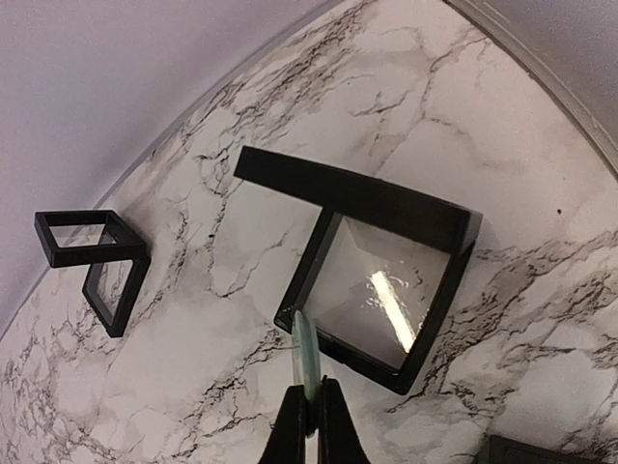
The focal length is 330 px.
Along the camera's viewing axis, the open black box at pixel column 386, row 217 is 0.076 m out.
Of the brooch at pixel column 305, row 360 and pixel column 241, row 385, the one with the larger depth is pixel column 241, row 385.
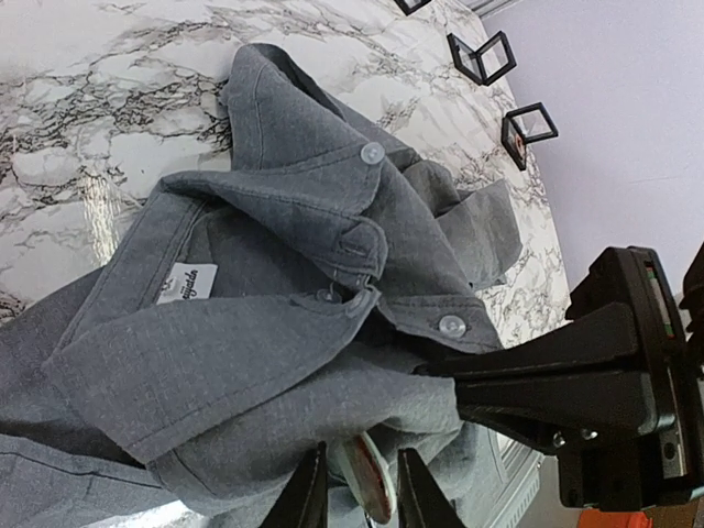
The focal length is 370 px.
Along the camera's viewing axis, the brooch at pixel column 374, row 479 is 0.097 m out.
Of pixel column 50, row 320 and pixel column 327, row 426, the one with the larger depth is pixel column 50, row 320.
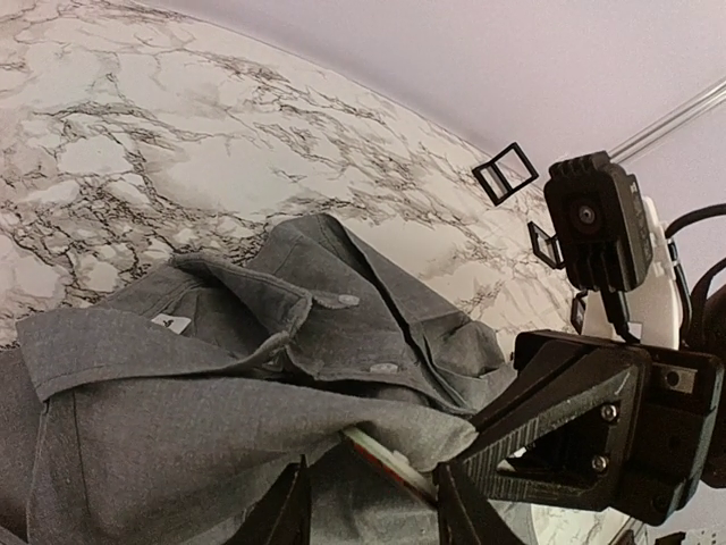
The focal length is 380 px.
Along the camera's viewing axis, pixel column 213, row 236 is 0.264 m out.
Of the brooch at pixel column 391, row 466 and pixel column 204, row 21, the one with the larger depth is pixel column 204, row 21.
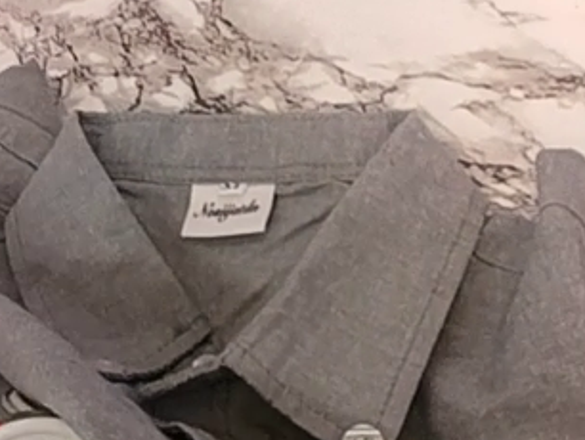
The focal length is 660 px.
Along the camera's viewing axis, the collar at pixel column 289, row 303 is 0.187 m out.
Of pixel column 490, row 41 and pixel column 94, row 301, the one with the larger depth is pixel column 490, row 41.
